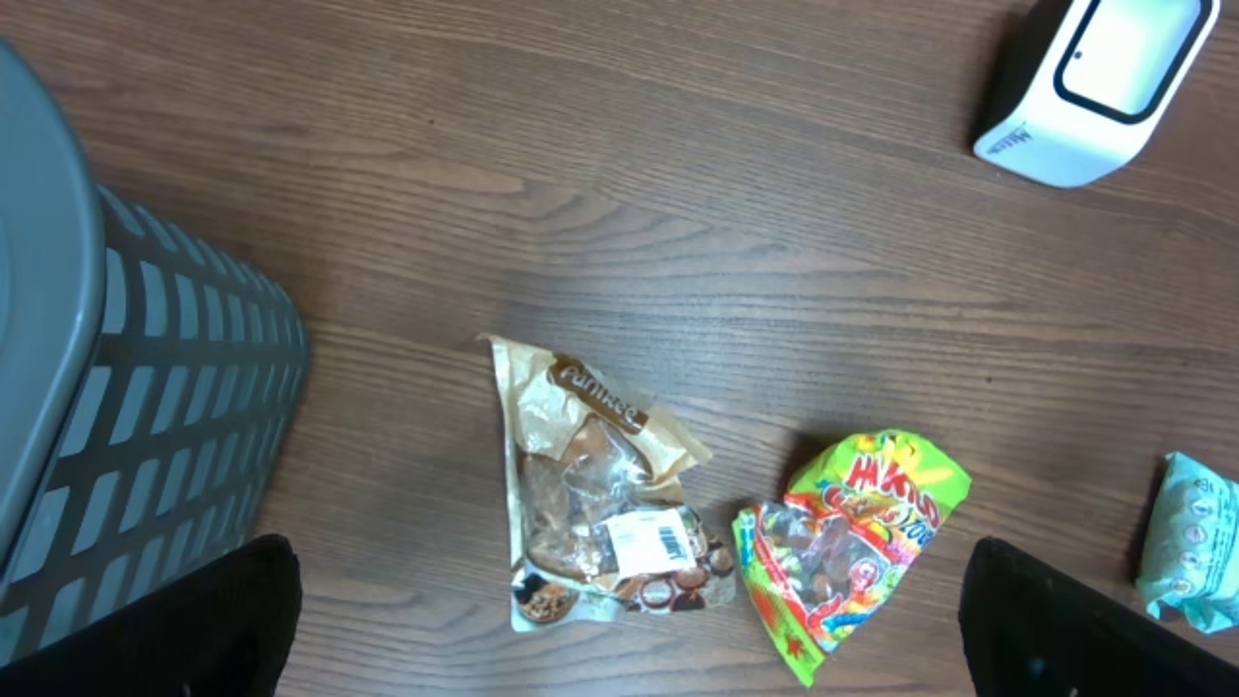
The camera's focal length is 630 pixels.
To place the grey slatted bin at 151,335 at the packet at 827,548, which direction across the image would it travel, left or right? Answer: right
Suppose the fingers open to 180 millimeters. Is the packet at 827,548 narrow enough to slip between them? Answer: yes
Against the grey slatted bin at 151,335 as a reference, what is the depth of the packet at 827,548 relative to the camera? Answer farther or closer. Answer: farther
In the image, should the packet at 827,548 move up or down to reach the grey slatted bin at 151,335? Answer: up
